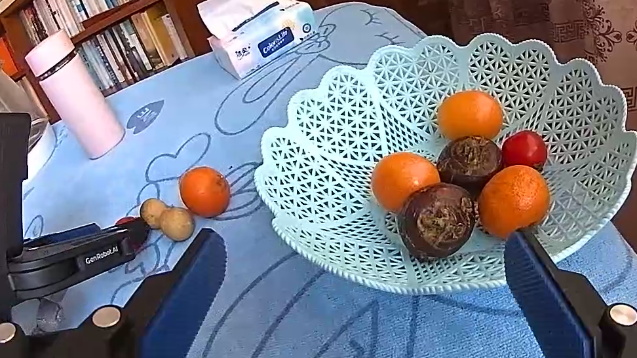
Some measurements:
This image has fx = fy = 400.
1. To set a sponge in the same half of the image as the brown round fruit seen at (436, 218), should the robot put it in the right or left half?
Right.
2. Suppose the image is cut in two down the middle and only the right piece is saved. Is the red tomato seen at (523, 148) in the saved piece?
Yes.
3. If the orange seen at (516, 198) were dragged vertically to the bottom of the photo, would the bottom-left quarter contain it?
No.
